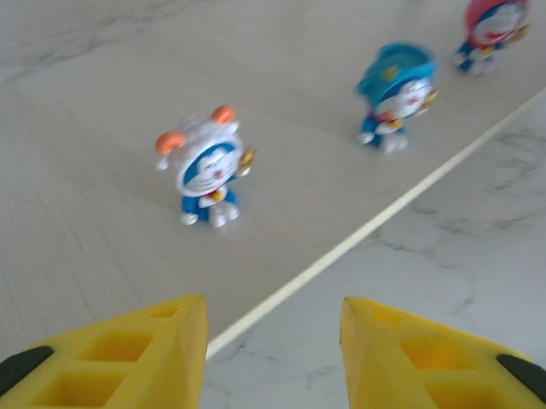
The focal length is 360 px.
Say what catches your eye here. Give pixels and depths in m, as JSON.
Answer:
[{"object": "whitish-blue figurine", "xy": [206, 171], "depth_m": 0.128}]

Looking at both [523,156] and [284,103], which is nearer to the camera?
[284,103]

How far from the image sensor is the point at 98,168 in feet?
0.57

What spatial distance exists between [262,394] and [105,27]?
0.37m

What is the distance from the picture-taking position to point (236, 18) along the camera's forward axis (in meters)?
0.25

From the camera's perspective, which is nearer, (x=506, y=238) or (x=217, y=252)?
(x=217, y=252)

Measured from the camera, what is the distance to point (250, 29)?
0.791 feet

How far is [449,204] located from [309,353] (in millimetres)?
136

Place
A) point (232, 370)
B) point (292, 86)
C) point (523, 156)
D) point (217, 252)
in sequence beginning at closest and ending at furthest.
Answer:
point (217, 252) → point (232, 370) → point (292, 86) → point (523, 156)

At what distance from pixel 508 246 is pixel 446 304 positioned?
0.06 m

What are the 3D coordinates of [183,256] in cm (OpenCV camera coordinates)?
(-3.7, 2.1, 14.6)

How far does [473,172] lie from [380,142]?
0.389 ft

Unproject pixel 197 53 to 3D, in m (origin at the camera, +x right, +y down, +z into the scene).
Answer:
(-0.048, -0.096, 0.226)

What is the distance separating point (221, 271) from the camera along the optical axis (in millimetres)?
143

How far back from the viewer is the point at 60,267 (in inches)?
5.64

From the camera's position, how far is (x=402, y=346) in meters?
0.07

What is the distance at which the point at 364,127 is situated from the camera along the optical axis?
17.4cm

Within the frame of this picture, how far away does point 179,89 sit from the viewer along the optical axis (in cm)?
20.6
